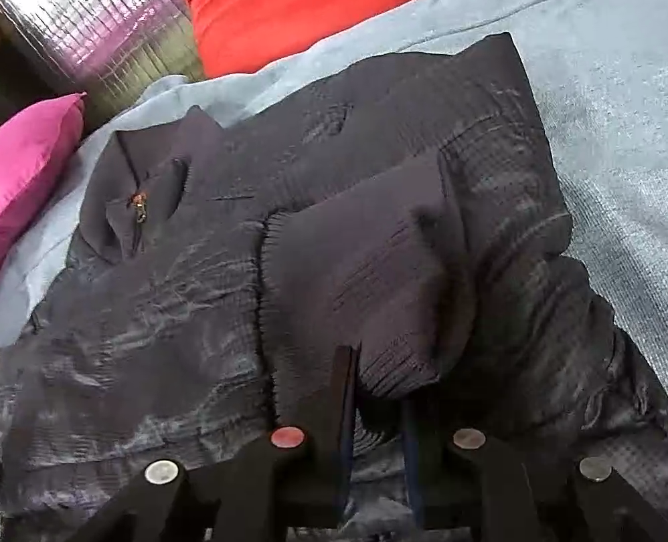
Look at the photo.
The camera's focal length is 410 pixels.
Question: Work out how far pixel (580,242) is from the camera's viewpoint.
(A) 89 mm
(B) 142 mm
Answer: B

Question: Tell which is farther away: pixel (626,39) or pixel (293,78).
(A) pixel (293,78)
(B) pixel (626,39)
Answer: A

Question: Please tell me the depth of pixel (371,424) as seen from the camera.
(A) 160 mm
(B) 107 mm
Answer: B

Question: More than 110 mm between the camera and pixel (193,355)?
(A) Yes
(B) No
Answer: A

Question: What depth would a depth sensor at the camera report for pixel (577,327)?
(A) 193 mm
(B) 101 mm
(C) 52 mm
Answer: B

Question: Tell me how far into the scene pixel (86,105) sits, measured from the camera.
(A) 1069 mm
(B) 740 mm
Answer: B

